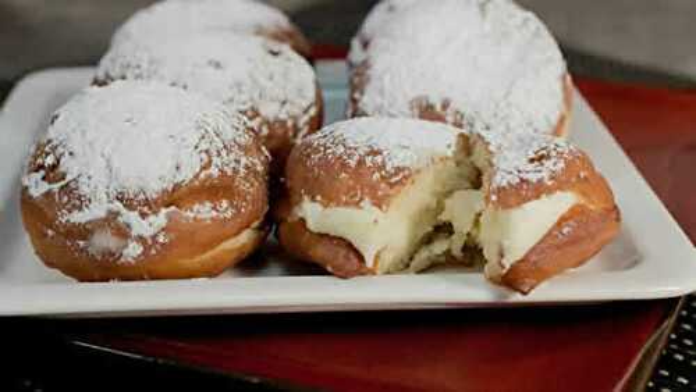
### How long is the dessert pastry at (443,202) please? Roughly is fine.
0.11 m

